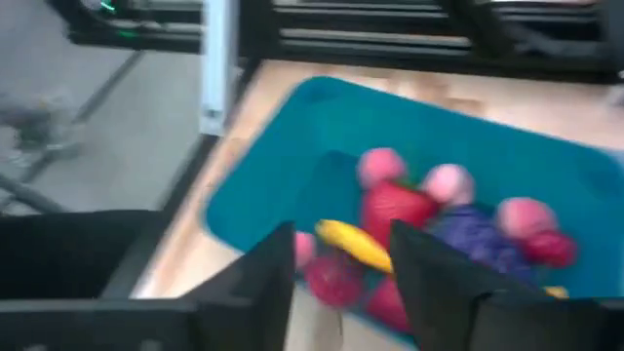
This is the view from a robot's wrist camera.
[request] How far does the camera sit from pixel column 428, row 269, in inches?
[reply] 3.0
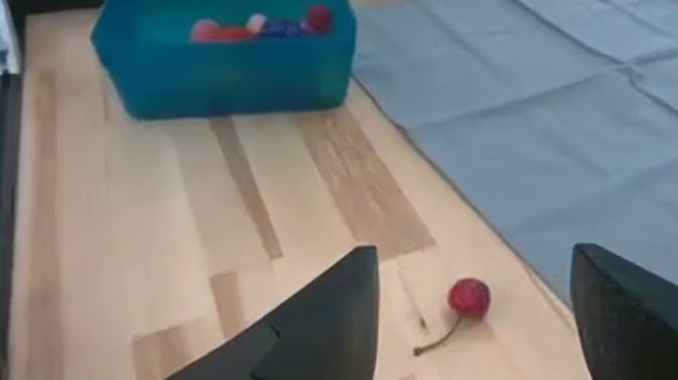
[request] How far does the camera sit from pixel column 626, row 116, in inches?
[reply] 17.9
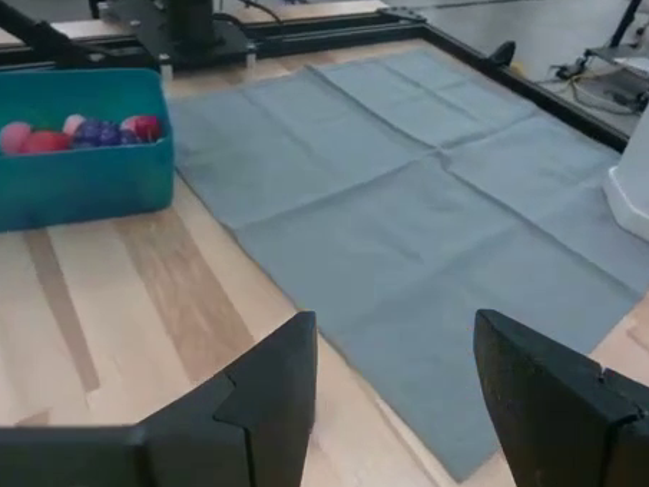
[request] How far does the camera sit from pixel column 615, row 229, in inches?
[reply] 16.8
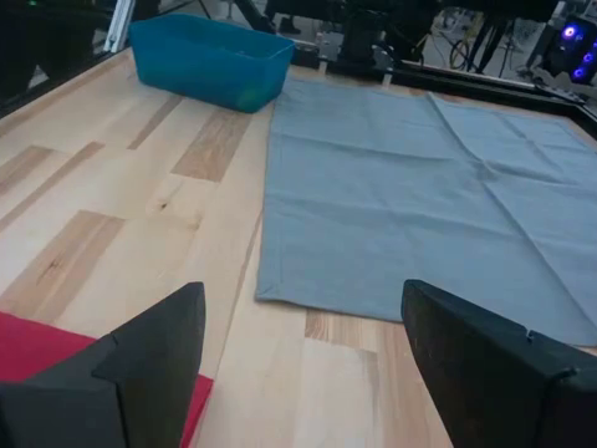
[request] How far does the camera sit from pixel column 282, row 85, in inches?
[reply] 21.2
